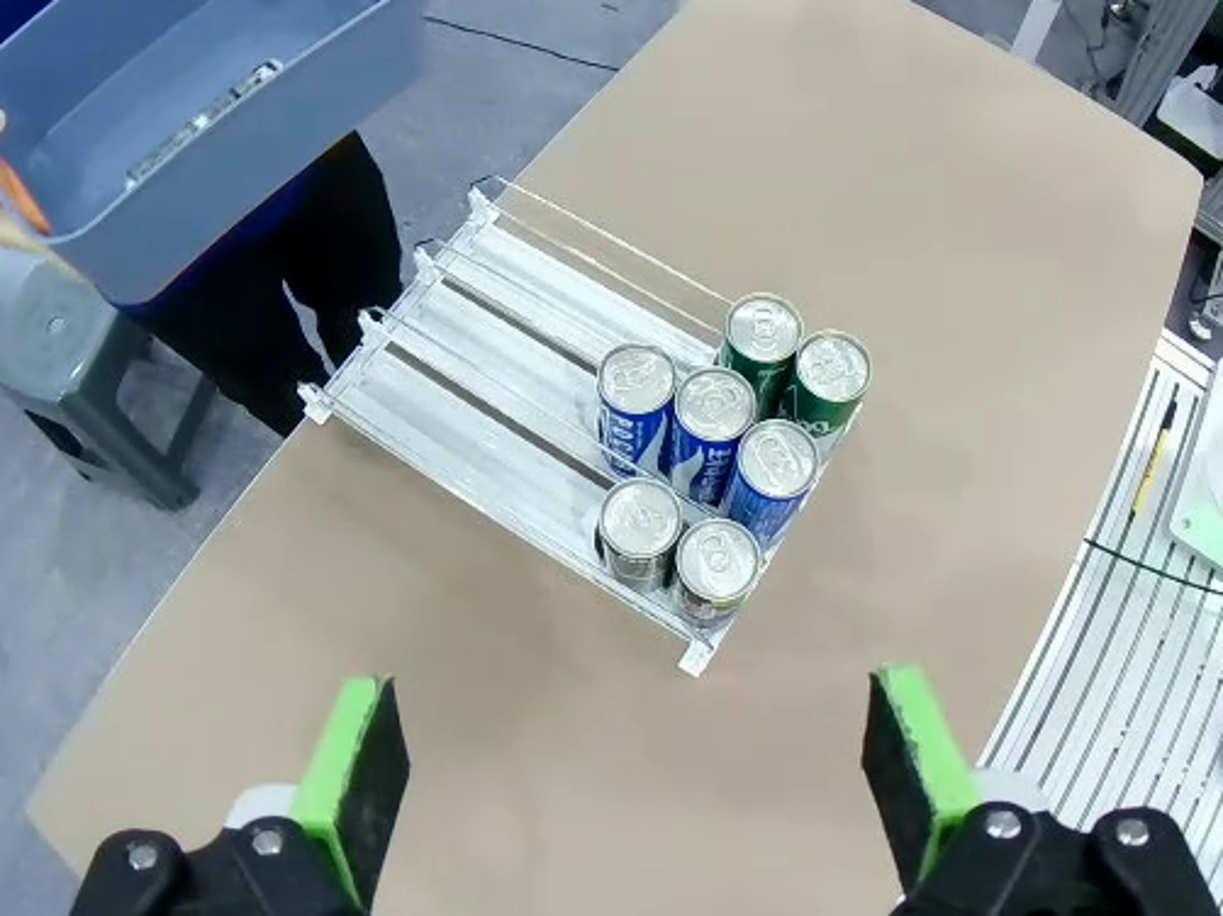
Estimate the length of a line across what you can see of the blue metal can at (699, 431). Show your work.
Physical span ≈ 4.2 cm
Endpoints: (674, 423), (739, 445)
Span in the image = √((739 - 674)² + (445 - 423)²) = 69 px
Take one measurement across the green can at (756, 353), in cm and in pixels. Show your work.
Physical span ≈ 4.8 cm
Endpoints: (724, 343), (794, 365)
Span in the image = √((794 - 724)² + (365 - 343)²) = 73 px
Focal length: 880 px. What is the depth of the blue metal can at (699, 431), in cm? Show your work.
Depth = focal length × physical span / span in the image = 880 × 4.2 / 69 = 53.6 cm
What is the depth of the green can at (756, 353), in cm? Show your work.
Depth = focal length × physical span / span in the image = 880 × 4.8 / 73 = 57.9 cm
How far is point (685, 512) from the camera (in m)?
0.573
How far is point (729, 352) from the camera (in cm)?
57.8
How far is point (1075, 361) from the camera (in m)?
0.726
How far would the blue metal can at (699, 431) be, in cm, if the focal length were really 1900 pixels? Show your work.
Depth = focal length × physical span / span in the image = 1900 × 4.2 / 69 = 115.7 cm
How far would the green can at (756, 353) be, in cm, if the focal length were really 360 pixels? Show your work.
Depth = focal length × physical span / span in the image = 360 × 4.8 / 73 = 23.7 cm
